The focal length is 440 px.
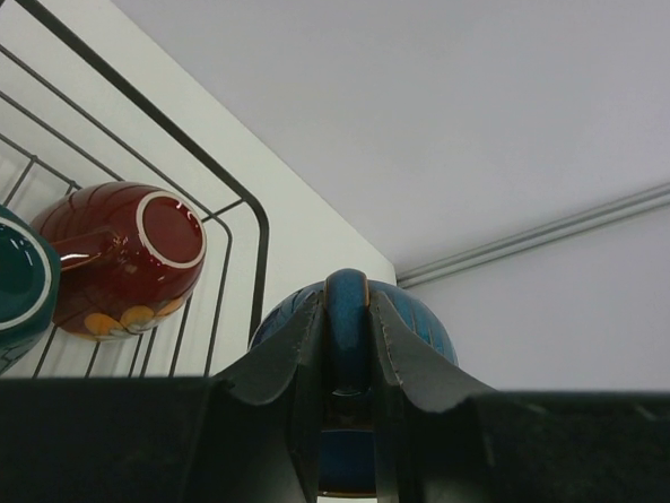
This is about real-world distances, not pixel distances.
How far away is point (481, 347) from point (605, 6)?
1.896ft

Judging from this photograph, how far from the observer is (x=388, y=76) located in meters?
0.557

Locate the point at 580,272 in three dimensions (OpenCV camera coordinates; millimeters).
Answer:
(448, 39, 793)

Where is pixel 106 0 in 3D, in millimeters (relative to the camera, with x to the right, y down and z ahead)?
(-243, -267, 466)

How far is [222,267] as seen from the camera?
48.5cm

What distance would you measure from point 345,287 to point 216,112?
0.503 metres

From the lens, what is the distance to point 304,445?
2.97 inches

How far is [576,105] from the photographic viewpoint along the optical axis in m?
0.605

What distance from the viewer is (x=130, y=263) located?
272 millimetres

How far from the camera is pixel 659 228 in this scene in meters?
0.752

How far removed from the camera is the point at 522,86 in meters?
0.574

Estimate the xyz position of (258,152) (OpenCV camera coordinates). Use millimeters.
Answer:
(-109, -141, 627)

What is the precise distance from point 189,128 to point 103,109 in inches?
4.36

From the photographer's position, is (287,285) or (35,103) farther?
(287,285)

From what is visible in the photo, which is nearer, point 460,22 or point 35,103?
point 35,103

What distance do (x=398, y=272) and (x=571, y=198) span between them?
0.373 metres

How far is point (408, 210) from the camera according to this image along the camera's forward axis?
0.794 metres

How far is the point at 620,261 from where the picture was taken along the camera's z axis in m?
0.763

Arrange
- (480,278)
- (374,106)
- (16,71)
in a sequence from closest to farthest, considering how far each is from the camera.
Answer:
1. (16,71)
2. (374,106)
3. (480,278)

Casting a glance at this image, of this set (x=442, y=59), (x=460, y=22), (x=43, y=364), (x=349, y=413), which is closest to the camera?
(x=349, y=413)

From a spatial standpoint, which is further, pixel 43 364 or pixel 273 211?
pixel 273 211

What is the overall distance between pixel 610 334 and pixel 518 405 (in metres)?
0.832

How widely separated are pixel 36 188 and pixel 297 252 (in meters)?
0.346
